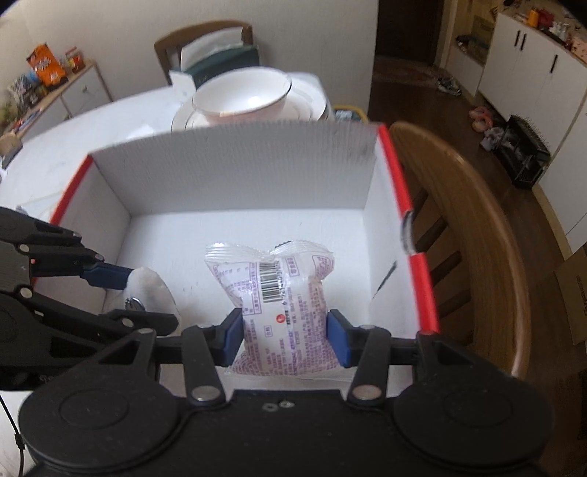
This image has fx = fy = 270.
[request] Does this frame include the white table? True or false?
[reply] True
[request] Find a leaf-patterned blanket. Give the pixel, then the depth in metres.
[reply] Can't see any leaf-patterned blanket
[request] how far is point <212, 255> from point <369, 288> in real life
Use metres.
[reply] 0.147
